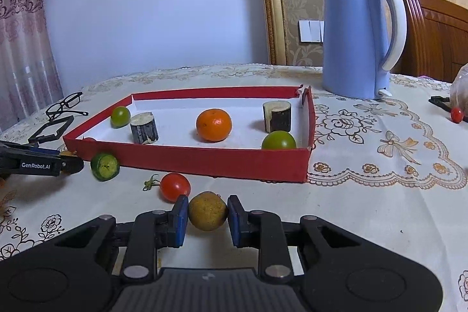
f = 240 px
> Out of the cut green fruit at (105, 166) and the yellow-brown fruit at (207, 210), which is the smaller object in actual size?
The yellow-brown fruit
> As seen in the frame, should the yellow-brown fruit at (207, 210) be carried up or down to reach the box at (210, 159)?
Up
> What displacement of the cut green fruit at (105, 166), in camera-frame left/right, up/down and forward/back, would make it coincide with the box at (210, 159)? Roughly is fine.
Right by 12 cm; up by 1 cm; back by 3 cm
